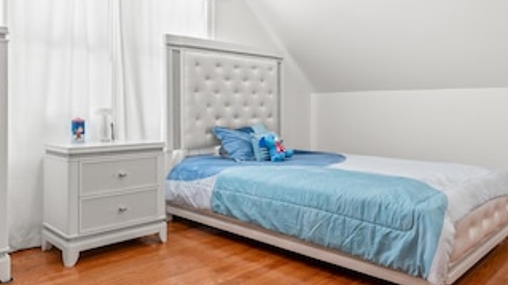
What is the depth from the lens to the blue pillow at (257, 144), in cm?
374.8
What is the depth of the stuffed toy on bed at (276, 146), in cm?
375.8
